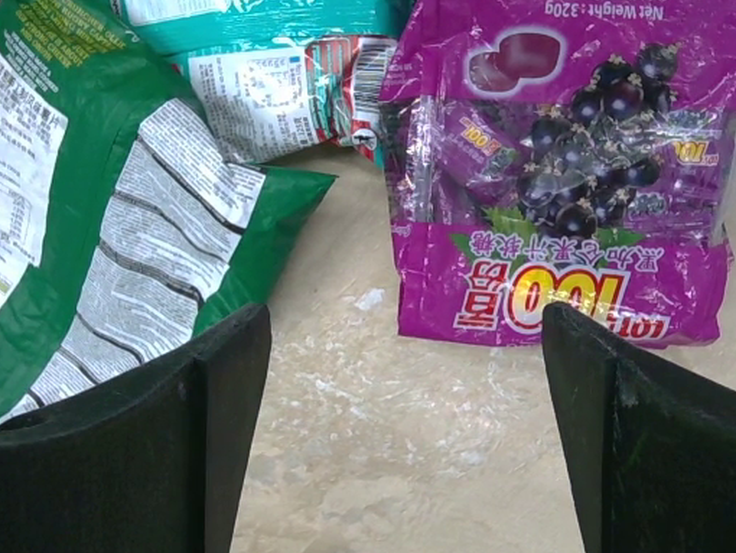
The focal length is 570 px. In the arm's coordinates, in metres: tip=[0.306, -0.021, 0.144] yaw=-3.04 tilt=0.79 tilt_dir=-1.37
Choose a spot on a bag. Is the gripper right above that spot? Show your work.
Bag: at (103, 234)
Where the gripper would land: (426, 271)
Gap right in the image ≈ -0.149 m
Gap up in the image ≈ 0.012 m
Image right, in the arm's axes = (cos(yaw), sin(yaw)) = (cos(-3.04), sin(-3.04)) = (-0.995, -0.101)
Image up, in the arm's axes = (-sin(yaw), cos(yaw)) = (0.101, -0.995)
Move = gap right × image right + gap up × image up = -0.149 × (-0.995, -0.101) + 0.012 × (0.101, -0.995) = (0.149, 0.003) m
New position = tip + move = (0.306, -0.021) + (0.149, 0.003) = (0.455, -0.018) m
Length of the move = √(0.149² + 0.003²) = 0.149 m
Lined up (within 0.02 m)? 0.149 ≥ 0.02, so no
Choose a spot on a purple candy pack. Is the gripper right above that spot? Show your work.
Purple candy pack: at (570, 97)
Where the gripper would land: (426, 271)
Gap right in the image ≈ 0.055 m
Gap up in the image ≈ 0.067 m
Image right, in the arm's axes = (cos(yaw), sin(yaw)) = (cos(-3.04), sin(-3.04)) = (-0.995, -0.101)
Image up, in the arm's axes = (-sin(yaw), cos(yaw)) = (0.101, -0.995)
Move = gap right × image right + gap up × image up = 0.055 × (-0.995, -0.101) + 0.067 × (0.101, -0.995) = (-0.048, -0.072) m
New position = tip + move = (0.306, -0.021) + (-0.048, -0.072) = (0.258, -0.093) m
Length of the move = √((-0.048)² + (-0.072)²) = 0.087 m
Lined up (within 0.02 m)? 0.087 ≥ 0.02, so no
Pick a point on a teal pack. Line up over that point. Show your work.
Teal pack: at (276, 0)
Where the gripper would land: (426, 271)
Gap right in the image ≈ -0.065 m
Gap up in the image ≈ 0.112 m
Image right, in the arm's axes = (cos(yaw), sin(yaw)) = (cos(-3.04), sin(-3.04)) = (-0.995, -0.101)
Image up, in the arm's axes = (-sin(yaw), cos(yaw)) = (0.101, -0.995)
Move = gap right × image right + gap up × image up = -0.065 × (-0.995, -0.101) + 0.112 × (0.101, -0.995) = (0.076, -0.105) m
New position = tip + move = (0.306, -0.021) + (0.076, -0.105) = (0.382, -0.126) m
Length of the move = √(0.076² + (-0.105)²) = 0.130 m
Already lined up (within 0.02 m)? 0.130 ≥ 0.02, so no
